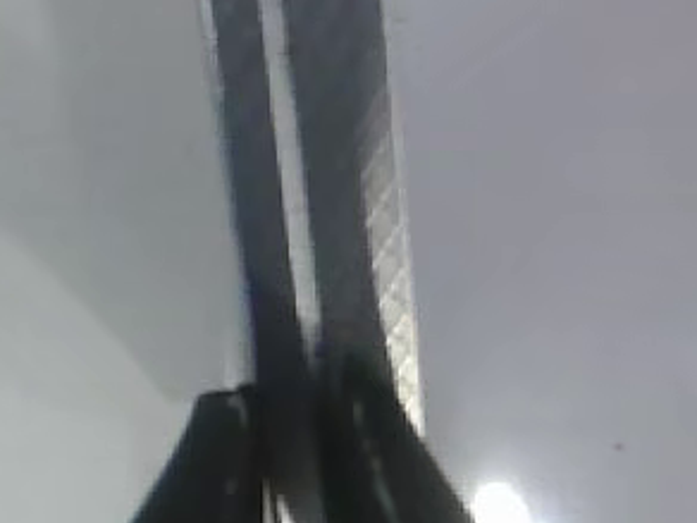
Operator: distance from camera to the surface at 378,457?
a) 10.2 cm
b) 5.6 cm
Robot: a) 10.2 cm
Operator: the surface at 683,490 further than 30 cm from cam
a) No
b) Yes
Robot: a) No
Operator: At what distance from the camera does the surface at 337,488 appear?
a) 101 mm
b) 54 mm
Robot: a) 101 mm
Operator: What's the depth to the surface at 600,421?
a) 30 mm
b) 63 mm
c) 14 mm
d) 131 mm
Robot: d) 131 mm
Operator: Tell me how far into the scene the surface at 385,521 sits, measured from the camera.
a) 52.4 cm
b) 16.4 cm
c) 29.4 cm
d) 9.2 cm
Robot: d) 9.2 cm
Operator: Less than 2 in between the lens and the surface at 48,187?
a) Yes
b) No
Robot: b) No
